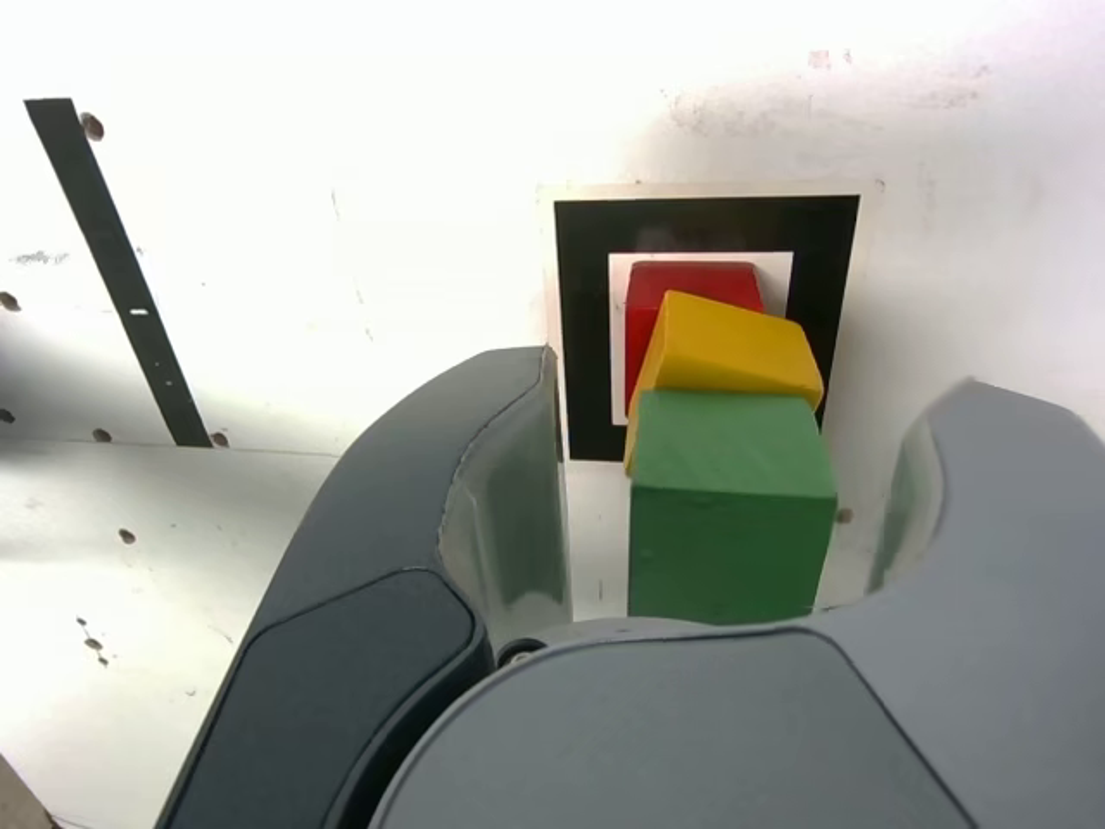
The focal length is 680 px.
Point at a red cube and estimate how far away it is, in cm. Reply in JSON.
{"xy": [727, 284], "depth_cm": 21.7}
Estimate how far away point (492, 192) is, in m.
0.229
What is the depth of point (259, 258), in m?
0.257
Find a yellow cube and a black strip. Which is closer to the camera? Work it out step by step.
Yellow cube: at (708, 346), depth ≈ 16.8 cm
Black strip: at (56, 120), depth ≈ 24.2 cm
Comparison: 16.8 < 24.2
Answer: yellow cube
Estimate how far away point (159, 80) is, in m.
0.228
